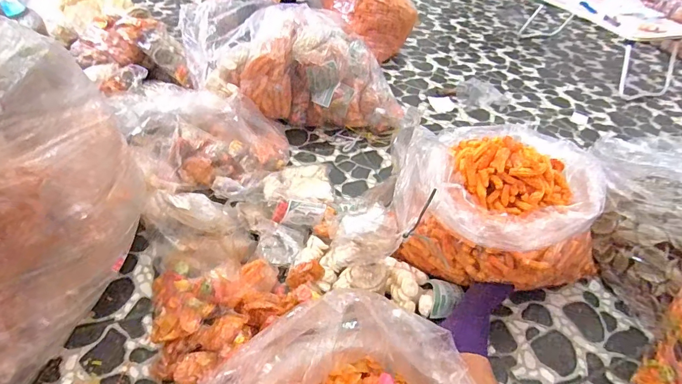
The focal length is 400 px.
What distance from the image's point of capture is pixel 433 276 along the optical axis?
33.78 inches

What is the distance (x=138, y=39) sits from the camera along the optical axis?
119.8cm

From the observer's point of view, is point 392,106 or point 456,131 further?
point 392,106

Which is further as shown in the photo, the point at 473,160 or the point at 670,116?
the point at 670,116

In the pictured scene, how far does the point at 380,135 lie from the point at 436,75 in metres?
0.54

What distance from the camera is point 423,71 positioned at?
166.9 centimetres

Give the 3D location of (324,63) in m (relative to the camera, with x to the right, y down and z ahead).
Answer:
(-0.046, -0.354, 1.096)

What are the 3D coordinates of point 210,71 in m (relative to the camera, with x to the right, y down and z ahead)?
(-0.367, -0.339, 1.124)

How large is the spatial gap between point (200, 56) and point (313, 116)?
371mm

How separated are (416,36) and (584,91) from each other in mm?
777

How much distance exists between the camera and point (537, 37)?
203.6cm

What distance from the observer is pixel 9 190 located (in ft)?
1.74

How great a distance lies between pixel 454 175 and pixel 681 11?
1.90 m

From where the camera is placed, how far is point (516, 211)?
0.77 m

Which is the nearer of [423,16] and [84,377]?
[84,377]

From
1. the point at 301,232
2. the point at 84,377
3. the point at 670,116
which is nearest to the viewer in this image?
the point at 84,377

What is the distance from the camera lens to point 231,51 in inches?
43.55

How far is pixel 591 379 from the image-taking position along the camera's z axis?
0.75m

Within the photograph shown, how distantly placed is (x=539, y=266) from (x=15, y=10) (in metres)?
1.78

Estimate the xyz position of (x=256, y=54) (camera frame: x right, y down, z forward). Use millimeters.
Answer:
(-231, -375, 1087)

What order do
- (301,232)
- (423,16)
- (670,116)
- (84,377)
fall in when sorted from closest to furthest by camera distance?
(84,377) → (301,232) → (670,116) → (423,16)

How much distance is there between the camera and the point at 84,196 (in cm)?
63.6

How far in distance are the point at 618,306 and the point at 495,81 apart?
1026mm
